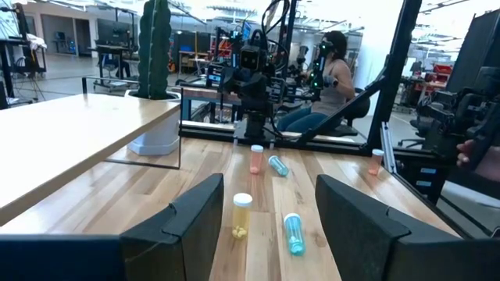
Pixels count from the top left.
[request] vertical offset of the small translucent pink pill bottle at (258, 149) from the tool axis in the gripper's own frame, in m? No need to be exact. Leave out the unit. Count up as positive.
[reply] -0.15
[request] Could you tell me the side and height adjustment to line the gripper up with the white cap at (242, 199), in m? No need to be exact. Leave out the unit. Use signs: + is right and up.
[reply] [-0.02, -0.14]
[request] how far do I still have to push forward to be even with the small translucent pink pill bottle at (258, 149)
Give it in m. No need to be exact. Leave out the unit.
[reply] 0.42
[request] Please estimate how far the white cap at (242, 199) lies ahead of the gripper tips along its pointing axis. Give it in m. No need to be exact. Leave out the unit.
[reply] 0.21
